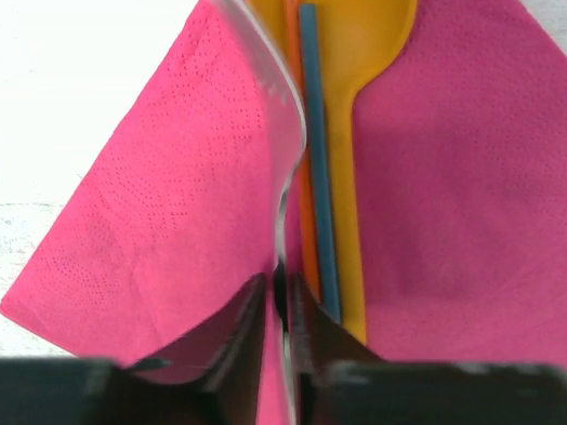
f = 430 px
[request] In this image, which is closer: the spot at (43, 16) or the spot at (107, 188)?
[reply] the spot at (43, 16)
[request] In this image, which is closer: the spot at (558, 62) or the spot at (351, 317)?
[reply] the spot at (558, 62)
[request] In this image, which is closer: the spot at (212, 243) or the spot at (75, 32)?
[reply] the spot at (75, 32)
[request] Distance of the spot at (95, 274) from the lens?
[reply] about 0.168 m
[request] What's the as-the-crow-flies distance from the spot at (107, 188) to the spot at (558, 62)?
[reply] about 0.144 m
